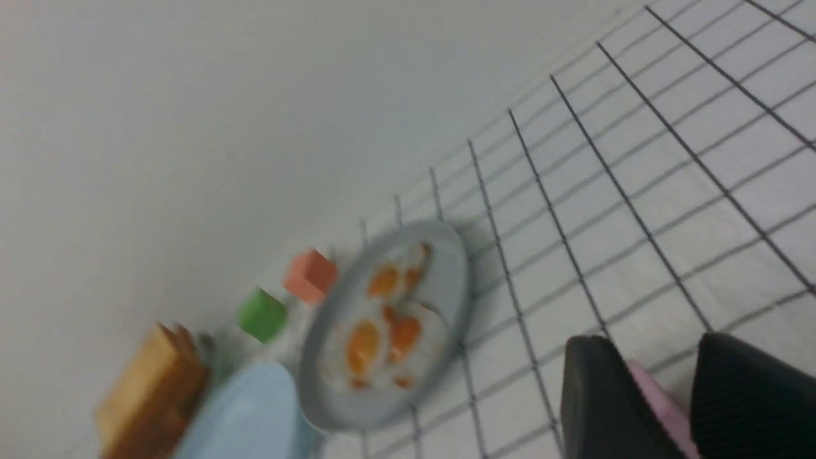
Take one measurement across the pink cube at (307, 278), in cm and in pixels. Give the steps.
Physical size ~ 4.9 cm
Edge pixels: (296, 296), (323, 256)
Size in pixels = sqrt((323 - 296)**2 + (296 - 256)**2) = 48 px
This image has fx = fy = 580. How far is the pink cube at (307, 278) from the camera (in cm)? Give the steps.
Distance = focal length * physical size / size in pixels = 580 * 4.9 / 48 = 59.2 cm
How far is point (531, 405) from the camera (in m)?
0.334
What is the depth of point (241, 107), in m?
0.564
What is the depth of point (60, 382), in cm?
81.2
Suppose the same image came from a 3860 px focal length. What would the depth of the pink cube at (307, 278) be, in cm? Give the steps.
Distance = focal length * physical size / size in pixels = 3860 * 4.9 / 48 = 394.0 cm
